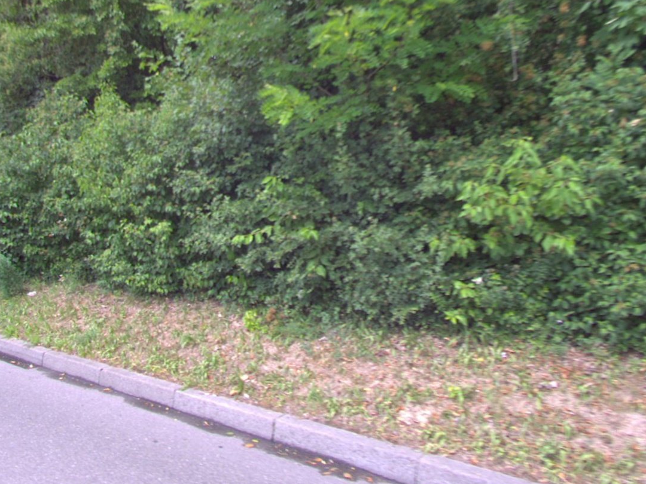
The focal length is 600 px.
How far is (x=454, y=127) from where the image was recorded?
4671 mm

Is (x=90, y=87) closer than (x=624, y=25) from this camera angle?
No

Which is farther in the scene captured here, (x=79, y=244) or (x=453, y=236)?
(x=79, y=244)

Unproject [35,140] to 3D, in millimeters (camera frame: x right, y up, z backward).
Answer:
(-3359, 1147, -6539)

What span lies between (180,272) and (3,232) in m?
3.28

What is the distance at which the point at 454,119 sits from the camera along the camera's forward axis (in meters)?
4.89

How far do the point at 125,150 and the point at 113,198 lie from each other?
0.51 meters

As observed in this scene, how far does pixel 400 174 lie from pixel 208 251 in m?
1.99

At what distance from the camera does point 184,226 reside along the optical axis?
625cm

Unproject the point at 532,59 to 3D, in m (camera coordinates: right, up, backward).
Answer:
(1.54, 1.33, -4.71)

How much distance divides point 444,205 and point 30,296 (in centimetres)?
566

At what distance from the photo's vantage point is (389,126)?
4.61 m

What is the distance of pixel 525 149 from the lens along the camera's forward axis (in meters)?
4.39

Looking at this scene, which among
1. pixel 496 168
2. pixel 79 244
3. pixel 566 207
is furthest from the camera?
pixel 79 244

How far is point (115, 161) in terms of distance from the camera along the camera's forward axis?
598 centimetres

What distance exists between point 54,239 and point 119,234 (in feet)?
5.26

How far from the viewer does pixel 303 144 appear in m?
4.80

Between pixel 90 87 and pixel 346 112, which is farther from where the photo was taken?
pixel 90 87

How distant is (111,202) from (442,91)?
11.6ft

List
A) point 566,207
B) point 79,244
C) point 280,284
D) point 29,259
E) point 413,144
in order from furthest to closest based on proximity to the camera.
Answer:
point 29,259 → point 79,244 → point 280,284 → point 413,144 → point 566,207

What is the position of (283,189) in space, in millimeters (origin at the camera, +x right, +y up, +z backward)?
(-318, 410, -4733)

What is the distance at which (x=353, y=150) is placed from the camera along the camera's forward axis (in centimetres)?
436

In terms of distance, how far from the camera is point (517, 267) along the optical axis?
15.0ft
